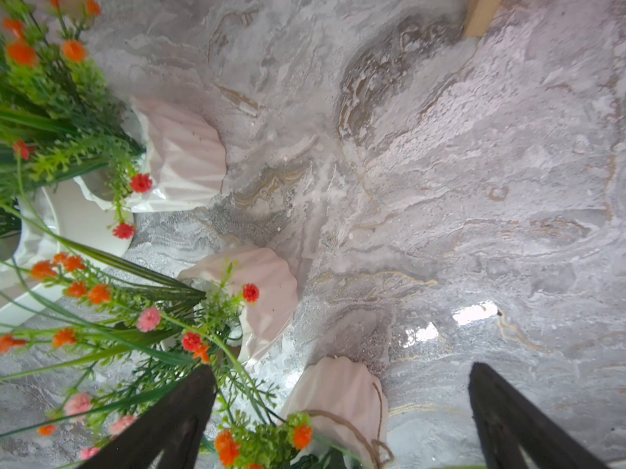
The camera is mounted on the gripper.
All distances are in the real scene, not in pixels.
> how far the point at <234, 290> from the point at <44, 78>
approx 14.2 centimetres
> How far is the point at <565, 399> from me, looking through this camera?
Close to 19.8 centimetres.
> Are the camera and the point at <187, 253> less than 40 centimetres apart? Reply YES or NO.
YES
